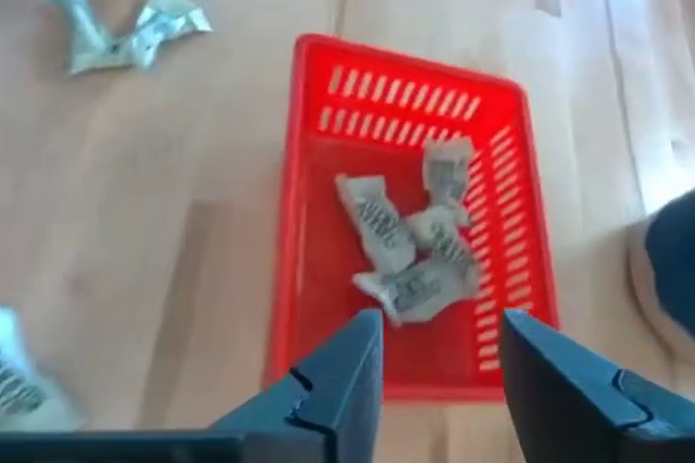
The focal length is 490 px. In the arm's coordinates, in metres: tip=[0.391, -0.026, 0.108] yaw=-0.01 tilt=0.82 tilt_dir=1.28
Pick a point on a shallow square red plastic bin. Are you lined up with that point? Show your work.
Shallow square red plastic bin: at (405, 227)
Spot straight below the gripper: (350, 399)
Error right in the image ≈ 0.021 m
Error up in the image ≈ 0.082 m
Image right, in the arm's axes = (cos(yaw), sin(yaw)) = (cos(-0.01), sin(-0.01)) = (1.000, -0.010)
Image up, in the arm's axes = (-sin(yaw), cos(yaw)) = (0.010, 1.000)
Move = error right × image right + error up × image up = 0.021 × (1.000, -0.010) + 0.082 × (0.010, 1.000) = (0.022, 0.082) m
Goal = tip + move = (0.391, -0.026) + (0.022, 0.082) = (0.413, 0.056) m
Distance to move = √(0.022² + 0.082²) = 0.085 m
Lined up (within 0.02 m)? 0.085 ≥ 0.02, so no
